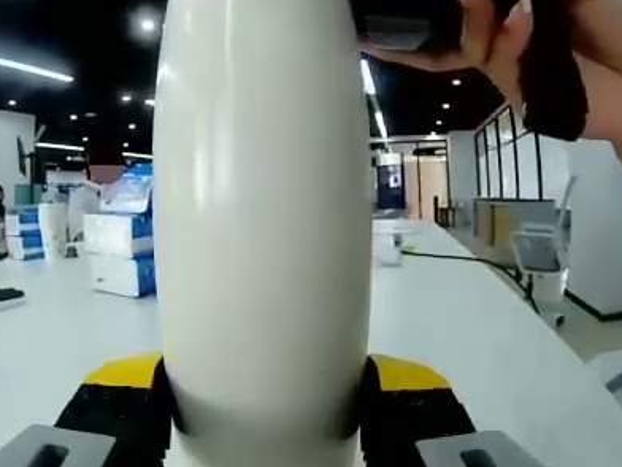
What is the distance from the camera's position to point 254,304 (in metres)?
0.070

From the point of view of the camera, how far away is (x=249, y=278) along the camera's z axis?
69 mm

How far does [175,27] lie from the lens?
66mm

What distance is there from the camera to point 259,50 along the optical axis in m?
0.063

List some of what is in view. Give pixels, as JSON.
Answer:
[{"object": "tall white water cup", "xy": [261, 221]}]

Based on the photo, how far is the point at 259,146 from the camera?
66mm

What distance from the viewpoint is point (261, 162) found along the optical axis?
66 mm
